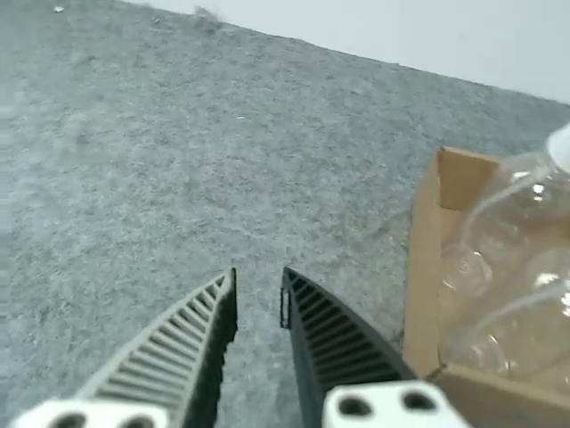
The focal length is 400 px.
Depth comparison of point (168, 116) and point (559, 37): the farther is point (559, 37).
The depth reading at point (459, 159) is 297 millimetres.
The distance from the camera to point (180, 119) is 334 millimetres.
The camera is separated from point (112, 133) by 317 millimetres.
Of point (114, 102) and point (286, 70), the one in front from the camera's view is point (114, 102).
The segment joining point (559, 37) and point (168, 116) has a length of 392 millimetres.
